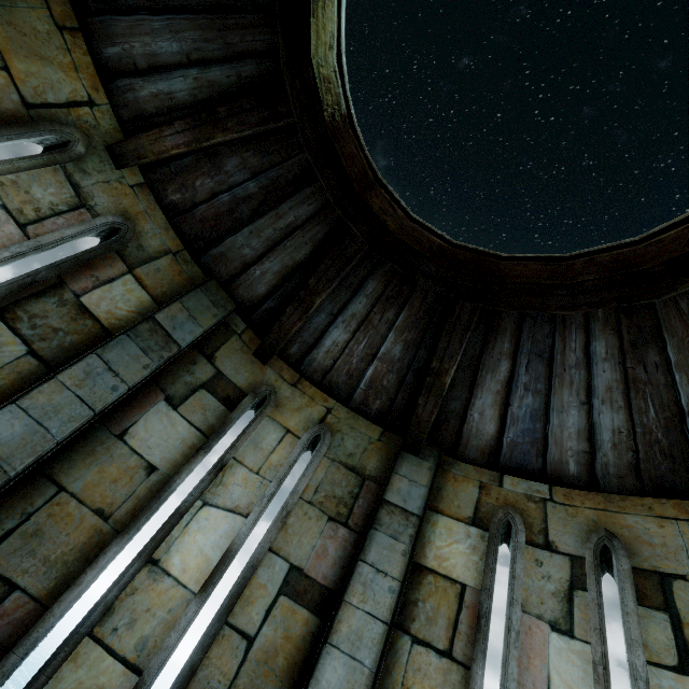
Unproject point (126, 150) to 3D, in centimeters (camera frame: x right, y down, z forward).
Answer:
(-234, -209, 370)

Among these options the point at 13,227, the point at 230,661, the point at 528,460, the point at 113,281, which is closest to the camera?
the point at 230,661

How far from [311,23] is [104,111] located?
281 cm

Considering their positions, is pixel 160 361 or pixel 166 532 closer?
pixel 166 532

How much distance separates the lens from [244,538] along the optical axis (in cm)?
363

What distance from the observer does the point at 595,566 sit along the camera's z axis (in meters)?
3.41

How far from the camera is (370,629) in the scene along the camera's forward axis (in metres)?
3.19

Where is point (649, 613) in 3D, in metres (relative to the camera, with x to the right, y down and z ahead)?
(2.66, 2.34, 3.00)

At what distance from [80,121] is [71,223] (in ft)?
3.49

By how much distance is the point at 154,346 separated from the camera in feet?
12.8

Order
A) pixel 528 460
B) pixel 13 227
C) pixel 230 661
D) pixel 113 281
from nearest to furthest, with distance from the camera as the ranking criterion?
pixel 230 661 → pixel 13 227 → pixel 113 281 → pixel 528 460

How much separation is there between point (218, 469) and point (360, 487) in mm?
1722

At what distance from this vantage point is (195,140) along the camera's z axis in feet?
10.7

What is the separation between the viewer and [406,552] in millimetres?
3699

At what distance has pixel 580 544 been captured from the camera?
3.62m

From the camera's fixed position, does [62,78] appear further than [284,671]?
Yes

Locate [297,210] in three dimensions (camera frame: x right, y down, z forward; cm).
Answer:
(-48, -138, 354)

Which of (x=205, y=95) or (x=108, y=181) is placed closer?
(x=205, y=95)

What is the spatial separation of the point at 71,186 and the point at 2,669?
4.14 metres

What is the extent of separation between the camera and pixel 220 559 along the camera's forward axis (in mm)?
3408

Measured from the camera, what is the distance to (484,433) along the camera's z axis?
420 cm

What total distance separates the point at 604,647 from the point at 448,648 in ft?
4.28

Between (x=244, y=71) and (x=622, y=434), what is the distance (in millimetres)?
4888
